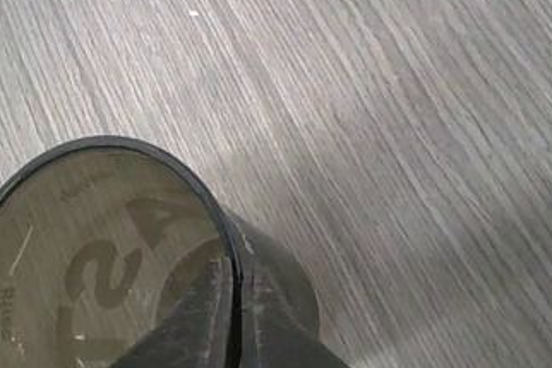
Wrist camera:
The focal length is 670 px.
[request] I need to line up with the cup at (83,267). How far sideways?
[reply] 4.8 centimetres to the left
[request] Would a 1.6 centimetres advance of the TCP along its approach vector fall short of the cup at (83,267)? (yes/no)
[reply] yes
